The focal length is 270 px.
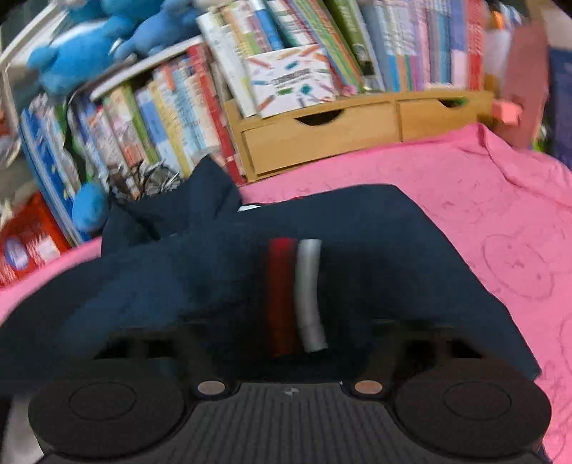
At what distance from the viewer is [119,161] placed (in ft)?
1.145

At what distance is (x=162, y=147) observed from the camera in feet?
1.213

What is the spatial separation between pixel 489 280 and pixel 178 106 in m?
0.429

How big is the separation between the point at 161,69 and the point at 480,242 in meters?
0.445

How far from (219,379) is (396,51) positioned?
1.487 feet

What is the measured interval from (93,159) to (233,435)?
0.456 m

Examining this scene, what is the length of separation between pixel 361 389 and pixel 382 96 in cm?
39.2

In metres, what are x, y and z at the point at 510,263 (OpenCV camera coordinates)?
(0.164, 0.012, 0.151)

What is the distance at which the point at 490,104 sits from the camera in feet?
1.057

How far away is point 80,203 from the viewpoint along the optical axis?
0.308 meters

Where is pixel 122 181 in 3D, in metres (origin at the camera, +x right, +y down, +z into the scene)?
(-0.274, -0.107, 0.363)

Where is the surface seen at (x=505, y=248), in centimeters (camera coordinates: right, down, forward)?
(17.0, 0.0, 16.4)

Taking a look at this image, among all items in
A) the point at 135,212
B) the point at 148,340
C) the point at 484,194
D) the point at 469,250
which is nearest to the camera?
the point at 148,340

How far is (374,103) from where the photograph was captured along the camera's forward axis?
337mm

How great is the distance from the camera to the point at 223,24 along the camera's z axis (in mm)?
294

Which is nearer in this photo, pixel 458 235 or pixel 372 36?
pixel 458 235

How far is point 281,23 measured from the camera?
0.307m

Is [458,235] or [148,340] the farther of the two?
[458,235]

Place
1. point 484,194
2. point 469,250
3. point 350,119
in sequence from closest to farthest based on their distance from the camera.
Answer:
point 469,250, point 484,194, point 350,119

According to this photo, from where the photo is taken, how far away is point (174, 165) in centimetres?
38.4

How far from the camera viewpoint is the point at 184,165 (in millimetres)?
388

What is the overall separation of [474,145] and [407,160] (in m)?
0.128

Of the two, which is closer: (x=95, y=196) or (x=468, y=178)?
(x=468, y=178)
